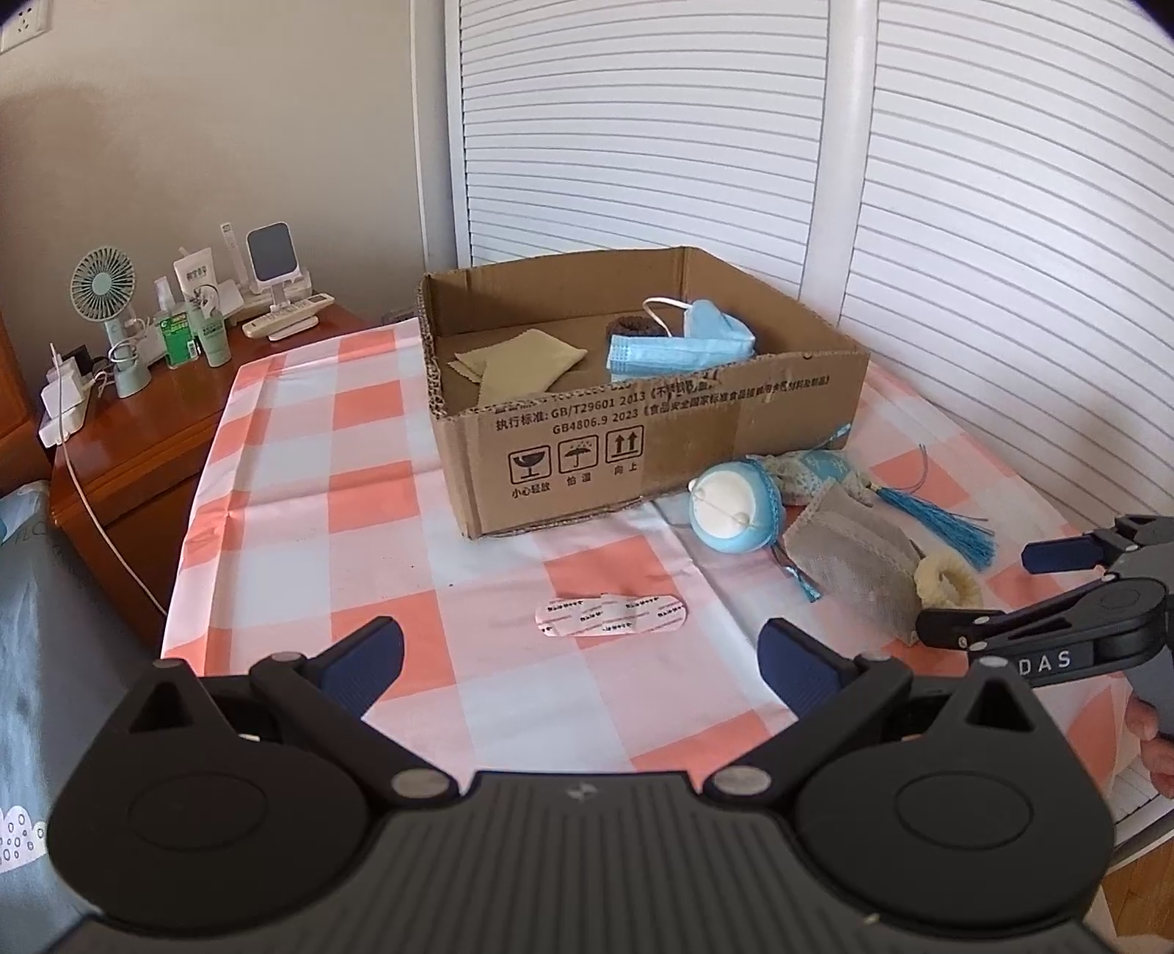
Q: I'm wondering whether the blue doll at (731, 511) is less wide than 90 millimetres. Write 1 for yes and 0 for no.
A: 1
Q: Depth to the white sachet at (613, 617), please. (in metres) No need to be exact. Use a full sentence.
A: From the viewpoint of this photo, the white sachet at (613, 617) is 0.24 metres away.
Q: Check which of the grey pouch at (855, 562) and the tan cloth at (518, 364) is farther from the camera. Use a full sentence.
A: When the grey pouch at (855, 562) and the tan cloth at (518, 364) are compared by camera distance, the farther is the tan cloth.
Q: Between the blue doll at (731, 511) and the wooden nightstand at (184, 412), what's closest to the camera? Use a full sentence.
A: Measured from the camera, the closer of the blue doll at (731, 511) and the wooden nightstand at (184, 412) is the blue doll.
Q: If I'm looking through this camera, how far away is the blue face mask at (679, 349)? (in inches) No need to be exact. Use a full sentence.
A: The estimated depth of the blue face mask at (679, 349) from the camera is 12 inches.
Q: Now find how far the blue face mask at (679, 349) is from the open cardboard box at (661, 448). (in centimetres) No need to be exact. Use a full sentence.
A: Going straight from the open cardboard box at (661, 448) to the blue face mask at (679, 349) covers 7 centimetres.
